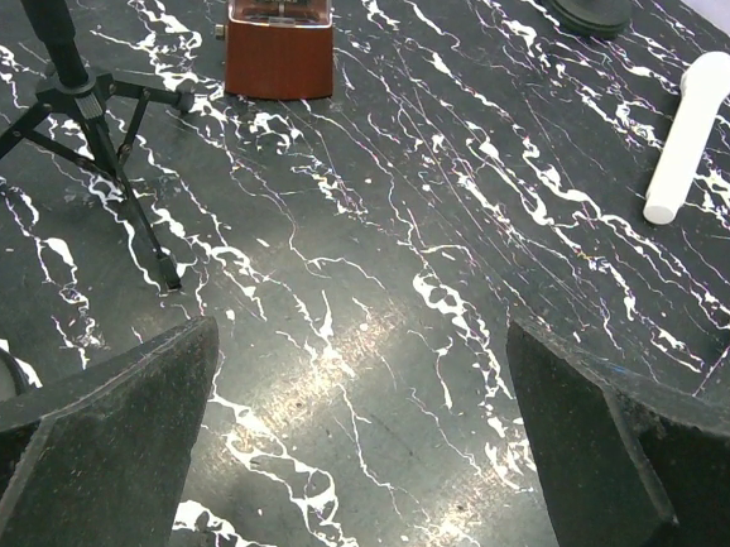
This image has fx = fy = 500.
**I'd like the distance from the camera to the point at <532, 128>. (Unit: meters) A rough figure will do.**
~0.47 m.

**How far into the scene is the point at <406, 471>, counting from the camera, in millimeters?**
~307 mm.

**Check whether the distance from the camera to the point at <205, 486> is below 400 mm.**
Yes.

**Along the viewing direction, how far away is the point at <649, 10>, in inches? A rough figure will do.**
~24 in.

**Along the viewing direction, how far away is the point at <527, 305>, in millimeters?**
~378 mm.

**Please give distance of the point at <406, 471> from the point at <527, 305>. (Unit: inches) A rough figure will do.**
~6 in.

